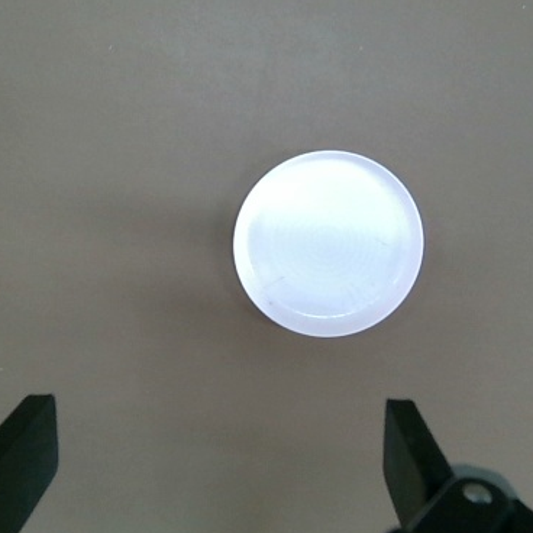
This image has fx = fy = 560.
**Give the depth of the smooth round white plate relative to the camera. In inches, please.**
21.8 inches.

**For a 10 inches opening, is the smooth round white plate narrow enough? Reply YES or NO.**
YES.

